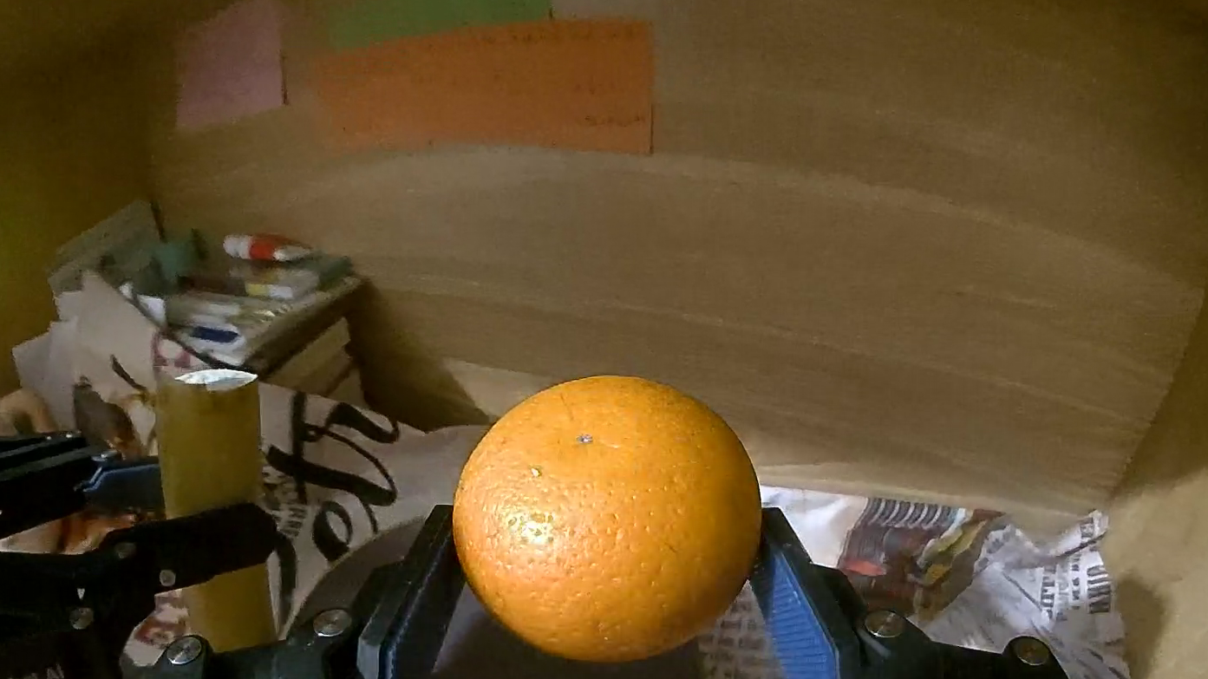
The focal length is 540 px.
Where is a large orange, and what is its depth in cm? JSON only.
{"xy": [607, 506], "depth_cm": 8.6}
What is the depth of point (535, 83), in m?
0.22
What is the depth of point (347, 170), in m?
0.28
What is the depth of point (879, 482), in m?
0.28
